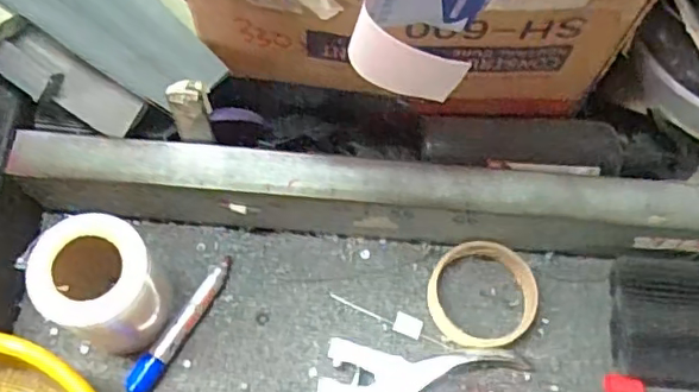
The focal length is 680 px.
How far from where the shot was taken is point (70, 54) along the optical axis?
0.509 metres

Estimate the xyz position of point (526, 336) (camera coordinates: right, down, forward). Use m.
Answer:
(0.142, 0.113, 0.545)

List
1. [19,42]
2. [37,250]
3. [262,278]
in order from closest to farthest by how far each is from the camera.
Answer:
[37,250] < [19,42] < [262,278]

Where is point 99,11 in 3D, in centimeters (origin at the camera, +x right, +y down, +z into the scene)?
(-18.4, -13.6, 49.9)

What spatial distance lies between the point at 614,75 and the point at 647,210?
13.9 cm

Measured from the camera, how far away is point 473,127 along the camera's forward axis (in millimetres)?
565

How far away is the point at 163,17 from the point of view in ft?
1.633

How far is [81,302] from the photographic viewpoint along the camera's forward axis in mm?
453

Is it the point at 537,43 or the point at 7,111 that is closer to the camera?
the point at 537,43

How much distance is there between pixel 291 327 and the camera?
1.804ft

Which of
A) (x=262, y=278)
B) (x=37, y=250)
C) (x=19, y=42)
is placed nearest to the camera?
(x=37, y=250)

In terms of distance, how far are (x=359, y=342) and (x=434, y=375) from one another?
6.5cm

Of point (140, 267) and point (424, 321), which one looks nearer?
point (140, 267)

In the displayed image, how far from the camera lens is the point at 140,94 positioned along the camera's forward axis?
20.32 inches

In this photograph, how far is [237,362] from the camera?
53.4 cm

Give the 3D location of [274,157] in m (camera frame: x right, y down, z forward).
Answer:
(-0.057, -0.029, 0.513)

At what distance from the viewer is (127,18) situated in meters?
0.500

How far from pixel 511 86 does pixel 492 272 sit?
0.523ft

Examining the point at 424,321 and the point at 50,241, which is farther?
the point at 424,321

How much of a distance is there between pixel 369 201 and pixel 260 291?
12.2 centimetres

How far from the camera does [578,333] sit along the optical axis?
55.3cm

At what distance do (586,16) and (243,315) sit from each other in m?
0.340

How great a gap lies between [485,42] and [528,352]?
9.84 inches
